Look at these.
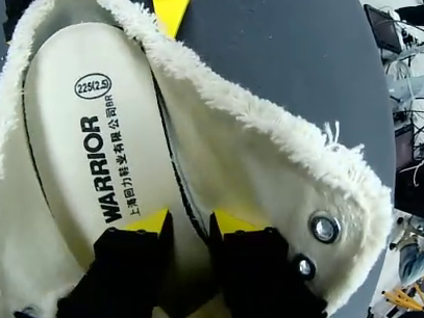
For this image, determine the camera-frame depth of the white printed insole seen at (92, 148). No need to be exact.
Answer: 9 cm
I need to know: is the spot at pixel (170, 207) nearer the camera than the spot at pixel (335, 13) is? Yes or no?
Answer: yes
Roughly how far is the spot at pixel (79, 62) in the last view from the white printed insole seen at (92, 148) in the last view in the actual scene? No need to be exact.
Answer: 4 cm
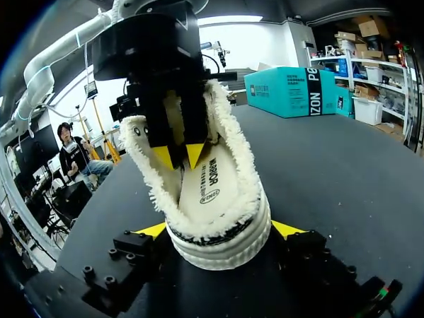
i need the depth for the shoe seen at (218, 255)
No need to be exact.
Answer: 7 cm
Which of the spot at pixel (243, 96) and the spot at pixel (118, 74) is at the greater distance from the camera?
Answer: the spot at pixel (243, 96)
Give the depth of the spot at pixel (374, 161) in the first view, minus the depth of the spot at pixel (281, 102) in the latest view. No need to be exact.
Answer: -20 cm
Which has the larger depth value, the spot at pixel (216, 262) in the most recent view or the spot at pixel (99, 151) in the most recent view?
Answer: the spot at pixel (99, 151) in the most recent view
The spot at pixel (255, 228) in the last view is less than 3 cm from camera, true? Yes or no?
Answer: no
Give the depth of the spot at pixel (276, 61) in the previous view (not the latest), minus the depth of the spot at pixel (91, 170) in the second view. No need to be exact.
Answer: -138 cm
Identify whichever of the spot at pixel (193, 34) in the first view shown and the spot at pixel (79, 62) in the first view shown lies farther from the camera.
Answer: the spot at pixel (193, 34) in the first view shown
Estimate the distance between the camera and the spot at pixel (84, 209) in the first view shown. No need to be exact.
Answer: 9 cm
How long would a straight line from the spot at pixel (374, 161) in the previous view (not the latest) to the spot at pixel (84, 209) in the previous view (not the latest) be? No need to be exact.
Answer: 21 cm
